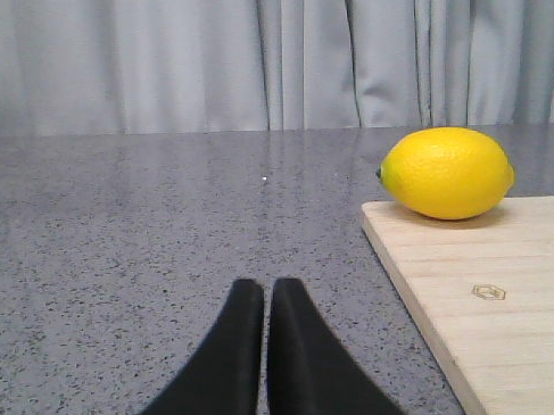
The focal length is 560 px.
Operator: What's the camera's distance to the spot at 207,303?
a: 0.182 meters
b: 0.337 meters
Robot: b
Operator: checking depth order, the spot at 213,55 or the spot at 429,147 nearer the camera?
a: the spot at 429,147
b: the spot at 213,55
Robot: a
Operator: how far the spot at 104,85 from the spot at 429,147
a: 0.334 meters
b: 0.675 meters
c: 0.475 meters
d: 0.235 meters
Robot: c
